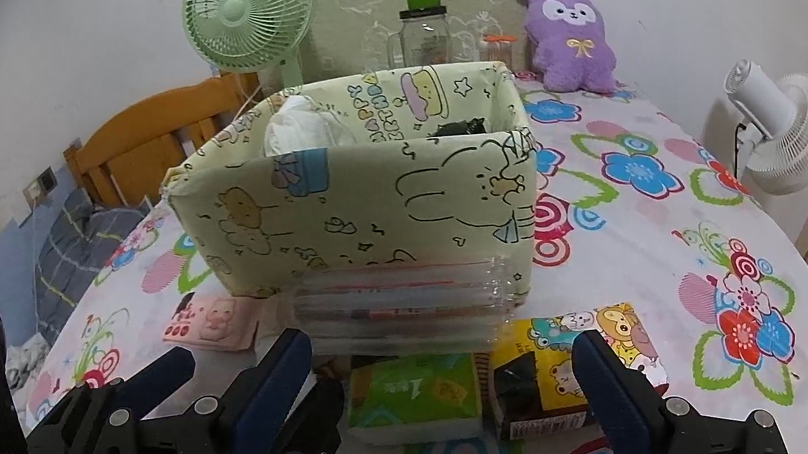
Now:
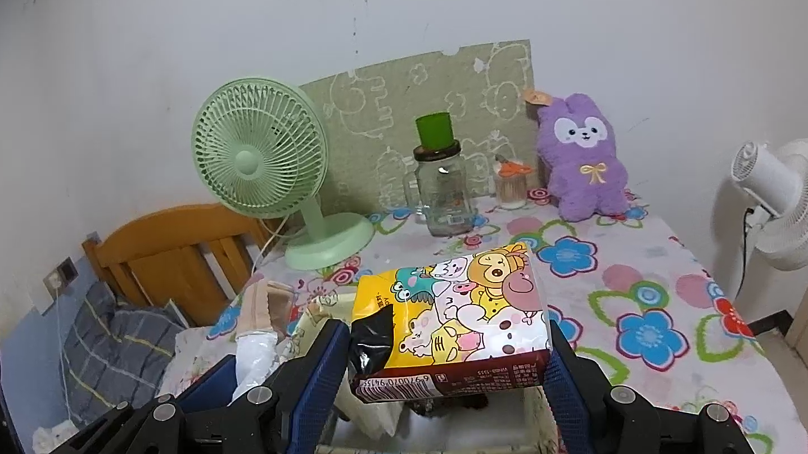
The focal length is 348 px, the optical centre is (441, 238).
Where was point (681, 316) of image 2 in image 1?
[673, 164]
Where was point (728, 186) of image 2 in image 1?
[721, 109]
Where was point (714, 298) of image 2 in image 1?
[706, 159]
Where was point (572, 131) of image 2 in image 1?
[560, 10]
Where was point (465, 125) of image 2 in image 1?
[454, 4]
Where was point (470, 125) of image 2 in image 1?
[459, 4]
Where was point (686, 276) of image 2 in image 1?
[676, 139]
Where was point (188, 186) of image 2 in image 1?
[172, 72]
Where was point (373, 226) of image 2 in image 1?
hidden
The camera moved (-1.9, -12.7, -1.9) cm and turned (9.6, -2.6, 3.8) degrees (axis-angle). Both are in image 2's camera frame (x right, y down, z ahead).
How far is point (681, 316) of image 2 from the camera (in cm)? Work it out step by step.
In image 1: (673, 164)
Lens distortion: too large to triangulate
Depth by eye ≈ 30.2 cm
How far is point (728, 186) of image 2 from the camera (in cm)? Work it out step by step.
In image 1: (721, 109)
Lens distortion: too large to triangulate
Depth by eye ≈ 60.9 cm
